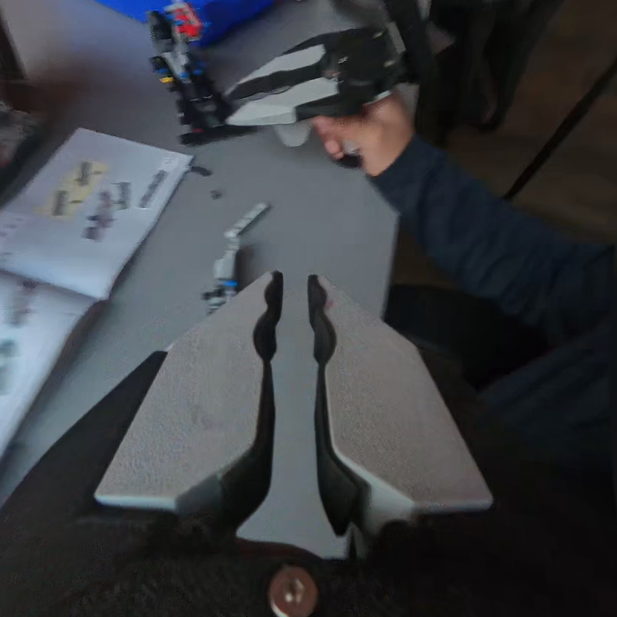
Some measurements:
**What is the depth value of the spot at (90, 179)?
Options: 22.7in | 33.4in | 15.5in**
15.5in

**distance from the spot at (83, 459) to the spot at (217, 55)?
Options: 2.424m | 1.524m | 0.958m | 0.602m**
0.602m

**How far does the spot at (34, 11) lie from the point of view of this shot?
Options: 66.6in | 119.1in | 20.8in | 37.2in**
20.8in

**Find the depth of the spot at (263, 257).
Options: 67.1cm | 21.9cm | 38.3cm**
38.3cm

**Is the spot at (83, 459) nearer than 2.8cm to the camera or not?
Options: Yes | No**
No

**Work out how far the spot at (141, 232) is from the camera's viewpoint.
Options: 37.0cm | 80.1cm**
37.0cm

